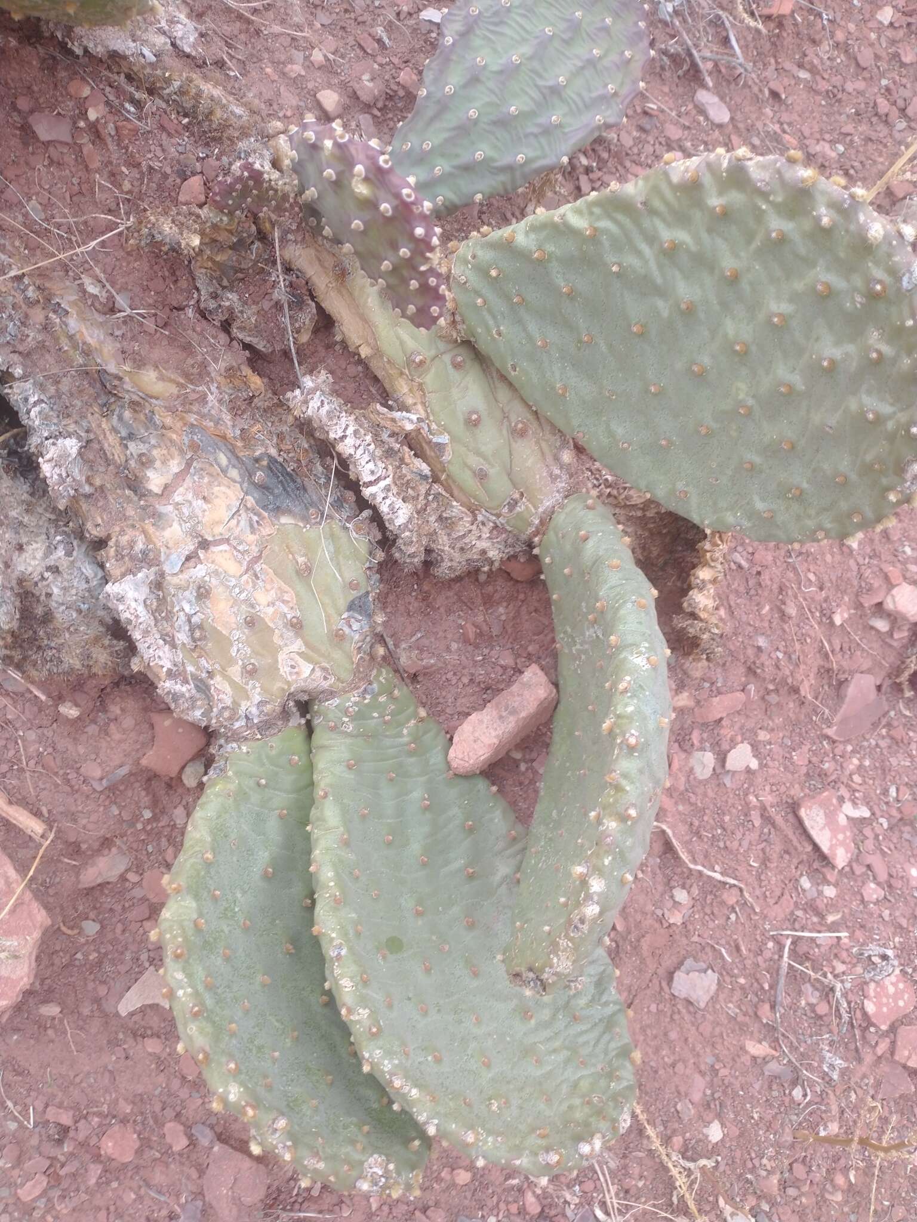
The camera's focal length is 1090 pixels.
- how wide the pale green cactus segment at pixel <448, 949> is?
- 5.8 inches
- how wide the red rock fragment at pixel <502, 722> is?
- 1.2 inches
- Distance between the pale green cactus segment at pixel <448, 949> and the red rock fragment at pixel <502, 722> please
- 5.6 inches
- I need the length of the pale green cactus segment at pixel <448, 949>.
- 11.3 inches
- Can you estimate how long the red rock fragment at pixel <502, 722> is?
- 3.2 inches
